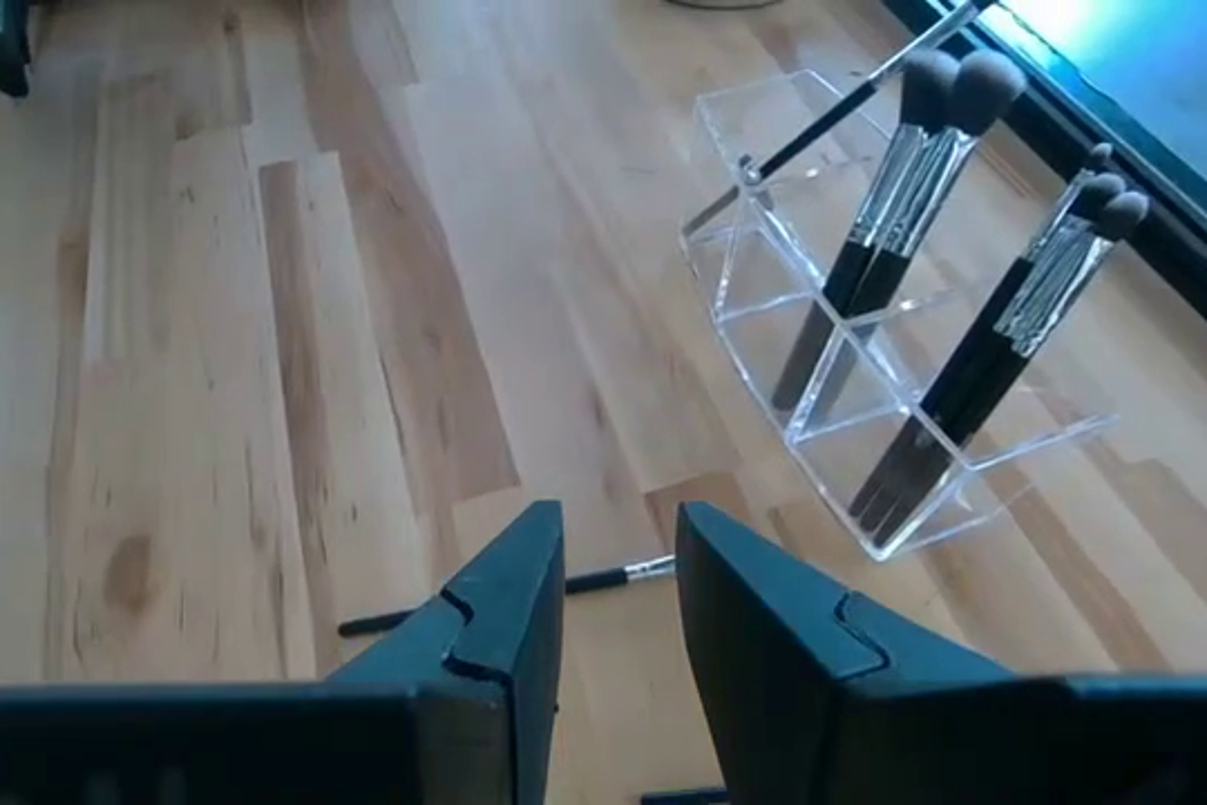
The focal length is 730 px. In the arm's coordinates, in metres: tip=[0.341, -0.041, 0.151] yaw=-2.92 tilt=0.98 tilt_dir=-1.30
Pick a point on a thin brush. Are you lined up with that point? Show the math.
Thin brush: at (933, 68)
Where the gripper would land if it went straight down: (624, 741)
Offset right in the image: about 0.114 m
Offset up in the image: about 0.193 m
Image right, in the arm's axes = (cos(yaw), sin(yaw)) = (cos(-2.92), sin(-2.92)) = (-0.976, -0.220)
Image up, in the arm's axes = (-sin(yaw), cos(yaw)) = (0.220, -0.976)
Move = offset right * image right + offset up * image up = 0.114 * (-0.976, -0.220) + 0.193 * (0.220, -0.976) = (-0.069, -0.213) m
Goal = tip + move = (0.341, -0.041) + (-0.069, -0.213) = (0.272, -0.254) m
Length of the move = sqrt((-0.069)^2 + (-0.213)^2) = 0.224 m
Lined up (within 0.02 m)? 0.224 >= 0.02, so no
